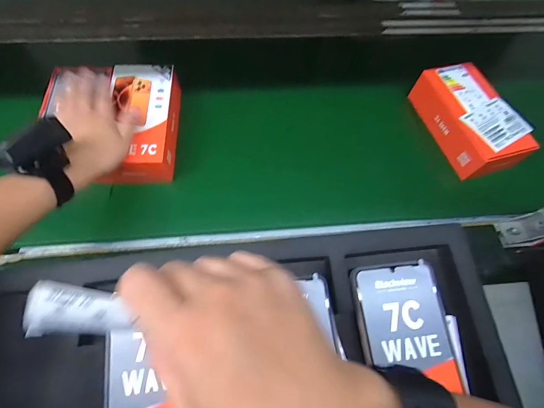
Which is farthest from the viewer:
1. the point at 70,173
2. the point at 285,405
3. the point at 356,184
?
the point at 356,184

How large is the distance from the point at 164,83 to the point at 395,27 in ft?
1.630

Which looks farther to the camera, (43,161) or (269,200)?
(269,200)

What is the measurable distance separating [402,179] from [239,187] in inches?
15.67

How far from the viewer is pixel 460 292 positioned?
280 mm

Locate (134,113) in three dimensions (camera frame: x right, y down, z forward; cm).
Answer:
(-18.3, -12.0, 40.0)

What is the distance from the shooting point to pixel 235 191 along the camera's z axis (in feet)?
2.638

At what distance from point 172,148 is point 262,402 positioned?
15.72 inches

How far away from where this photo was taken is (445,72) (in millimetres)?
512

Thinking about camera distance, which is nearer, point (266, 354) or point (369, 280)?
point (266, 354)

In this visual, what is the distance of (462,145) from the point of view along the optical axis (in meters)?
0.474

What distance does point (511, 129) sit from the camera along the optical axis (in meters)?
0.464

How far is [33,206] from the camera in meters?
0.284

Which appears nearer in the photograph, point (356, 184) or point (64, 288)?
point (64, 288)

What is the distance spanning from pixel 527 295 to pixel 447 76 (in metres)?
0.351

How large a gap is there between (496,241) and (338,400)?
431 millimetres

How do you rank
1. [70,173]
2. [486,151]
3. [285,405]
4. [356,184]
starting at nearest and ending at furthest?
[285,405], [70,173], [486,151], [356,184]

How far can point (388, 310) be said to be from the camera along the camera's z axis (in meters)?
0.275

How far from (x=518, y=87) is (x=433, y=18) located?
3.273 feet

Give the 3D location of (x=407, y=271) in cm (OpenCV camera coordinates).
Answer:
(12.8, 6.4, 28.9)

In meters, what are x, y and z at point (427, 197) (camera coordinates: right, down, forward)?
(0.291, -0.012, 0.575)

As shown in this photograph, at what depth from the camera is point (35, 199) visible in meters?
0.285

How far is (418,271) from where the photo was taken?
29.0cm
